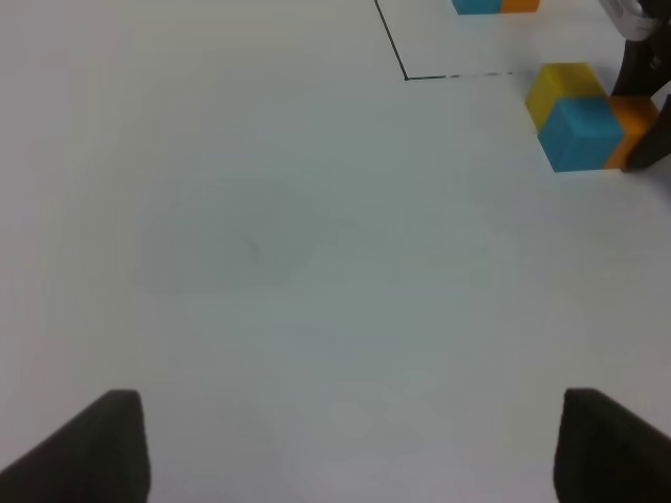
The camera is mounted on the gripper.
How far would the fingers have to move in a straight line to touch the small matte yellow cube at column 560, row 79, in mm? Estimated at 433mm.
